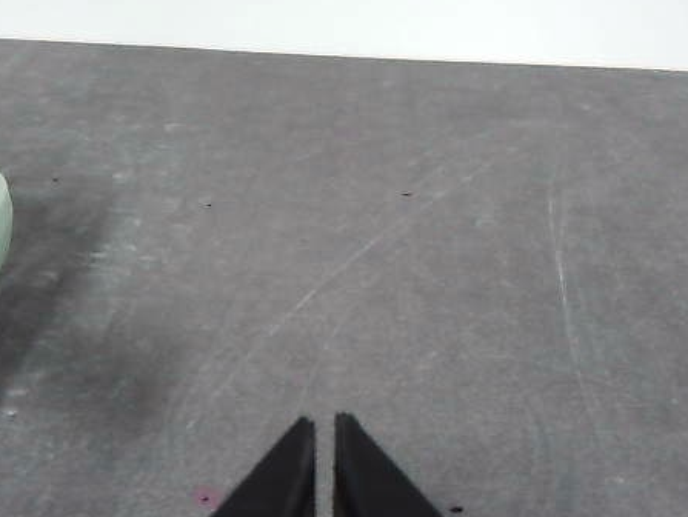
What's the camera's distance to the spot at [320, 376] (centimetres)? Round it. ~30 cm
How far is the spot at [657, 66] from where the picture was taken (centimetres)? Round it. ~71 cm
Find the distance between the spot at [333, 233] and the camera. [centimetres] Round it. ~41 cm
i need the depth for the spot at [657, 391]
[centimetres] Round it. ~31 cm
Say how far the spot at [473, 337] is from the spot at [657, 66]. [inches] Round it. ~20 in
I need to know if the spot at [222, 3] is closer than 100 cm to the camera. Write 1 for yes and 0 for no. 1
